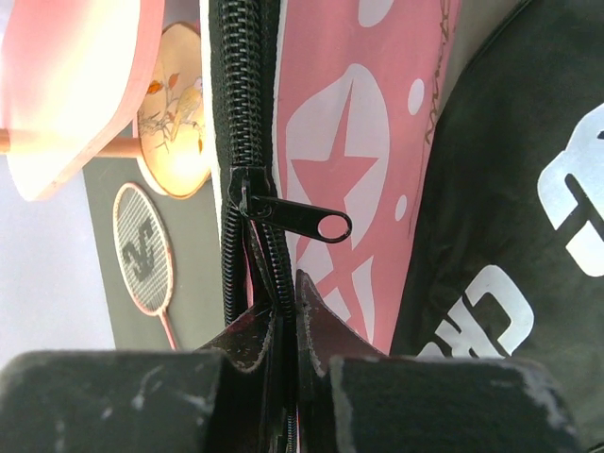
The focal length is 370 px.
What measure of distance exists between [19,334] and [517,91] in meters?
0.931

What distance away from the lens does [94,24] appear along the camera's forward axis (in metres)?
0.240

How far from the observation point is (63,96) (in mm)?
298

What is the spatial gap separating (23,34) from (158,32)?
0.237 meters

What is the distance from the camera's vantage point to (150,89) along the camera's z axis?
1.598 feet

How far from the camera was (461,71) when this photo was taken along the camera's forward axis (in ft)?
0.868

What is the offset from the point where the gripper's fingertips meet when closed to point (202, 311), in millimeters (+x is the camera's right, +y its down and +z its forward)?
(-147, 105, 411)

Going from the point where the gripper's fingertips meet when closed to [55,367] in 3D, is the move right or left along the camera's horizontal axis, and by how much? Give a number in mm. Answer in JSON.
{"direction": "left", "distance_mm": 18}

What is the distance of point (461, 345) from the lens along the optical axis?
27.9cm

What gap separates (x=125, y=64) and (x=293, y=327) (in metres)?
0.205

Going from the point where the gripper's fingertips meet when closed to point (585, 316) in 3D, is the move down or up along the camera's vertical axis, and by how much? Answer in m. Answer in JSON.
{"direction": "down", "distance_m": 0.033}

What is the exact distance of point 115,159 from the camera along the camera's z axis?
0.704 metres

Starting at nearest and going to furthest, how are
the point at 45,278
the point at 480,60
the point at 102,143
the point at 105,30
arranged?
1. the point at 105,30
2. the point at 480,60
3. the point at 102,143
4. the point at 45,278

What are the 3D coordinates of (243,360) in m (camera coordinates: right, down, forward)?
(-0.011, 0.024, 0.068)

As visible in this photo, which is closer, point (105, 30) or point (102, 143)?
point (105, 30)

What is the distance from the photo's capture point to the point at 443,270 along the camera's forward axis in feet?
0.938

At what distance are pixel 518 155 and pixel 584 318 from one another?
0.360 ft

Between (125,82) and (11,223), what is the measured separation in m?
0.742

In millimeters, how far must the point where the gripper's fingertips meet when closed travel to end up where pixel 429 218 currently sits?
178

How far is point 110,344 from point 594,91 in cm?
96.4

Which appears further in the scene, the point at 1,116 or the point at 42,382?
the point at 1,116

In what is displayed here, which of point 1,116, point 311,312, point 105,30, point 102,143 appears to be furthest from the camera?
point 1,116

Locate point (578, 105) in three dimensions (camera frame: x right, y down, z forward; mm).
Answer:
(166, -75, 219)

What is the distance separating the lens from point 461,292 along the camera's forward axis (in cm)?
27.5

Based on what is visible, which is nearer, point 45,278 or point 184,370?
point 184,370

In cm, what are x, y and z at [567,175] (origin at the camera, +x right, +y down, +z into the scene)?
(16.4, -3.4, 22.5)

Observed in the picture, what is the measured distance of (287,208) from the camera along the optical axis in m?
0.098
